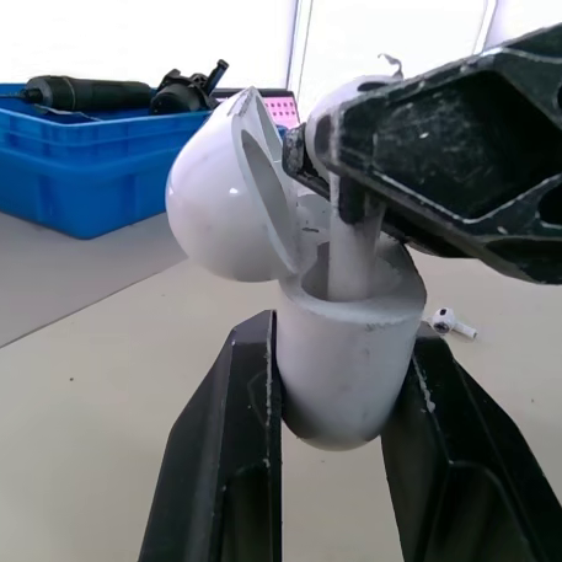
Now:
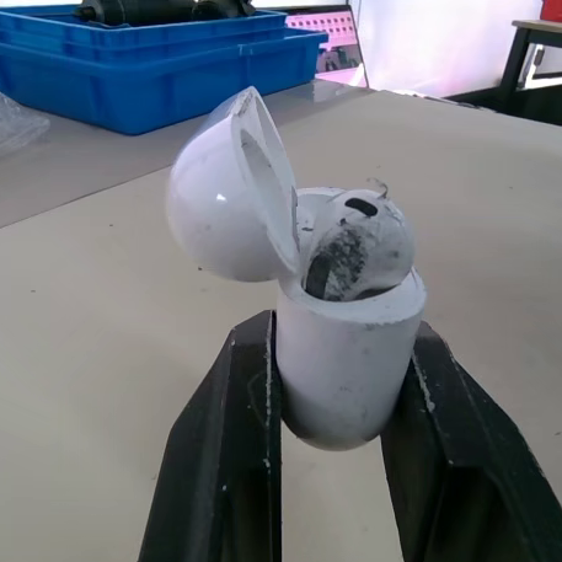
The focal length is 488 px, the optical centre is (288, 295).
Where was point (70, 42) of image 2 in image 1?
[15, 132]
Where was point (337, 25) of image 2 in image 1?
[280, 109]
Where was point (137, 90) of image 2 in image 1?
[93, 191]
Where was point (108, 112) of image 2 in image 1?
[57, 213]
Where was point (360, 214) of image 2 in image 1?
moved
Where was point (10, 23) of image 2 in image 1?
out of view
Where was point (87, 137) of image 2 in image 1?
[30, 240]
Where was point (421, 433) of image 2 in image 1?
on the gripper
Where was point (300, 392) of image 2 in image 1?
on the gripper
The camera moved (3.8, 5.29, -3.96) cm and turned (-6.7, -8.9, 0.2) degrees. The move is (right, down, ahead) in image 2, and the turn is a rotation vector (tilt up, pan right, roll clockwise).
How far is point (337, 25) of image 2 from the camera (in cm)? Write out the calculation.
In image 1: (280, 109)
Lens distortion: small
With the camera's turn undone = (280, 109) rotated by (6.7, 8.9, -0.2) degrees = (357, 38)
Shift in x = 357 - 337 = 20 px
Pixels from centre = 357 - 288 = 69 px
Depth = (focal length * move right - pixels from centre * move ahead) / shift = (488 * 3.8 - 69 * (-3.96)) / 20 = (1854.4 - (-273.24)) / 20 = 2127.64 / 20 = 106.4 cm
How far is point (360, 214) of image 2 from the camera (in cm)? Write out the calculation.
In image 1: it moved, so can't triangulate
Depth by eye: about 6.2 cm
